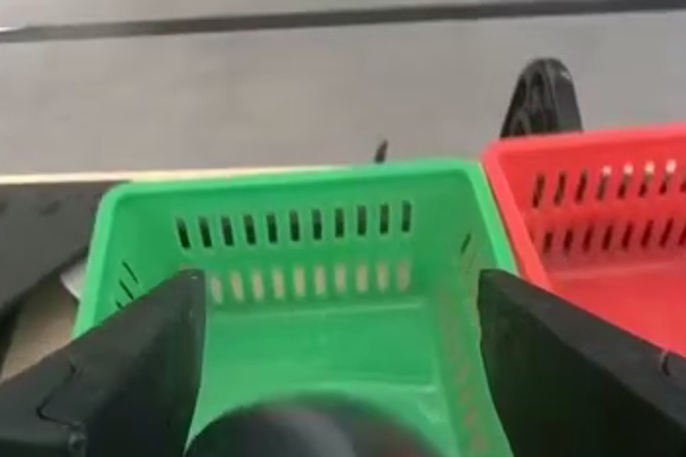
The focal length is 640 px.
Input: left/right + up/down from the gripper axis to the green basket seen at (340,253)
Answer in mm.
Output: 4 right, then 37 down
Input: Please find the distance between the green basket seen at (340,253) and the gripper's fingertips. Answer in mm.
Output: 96
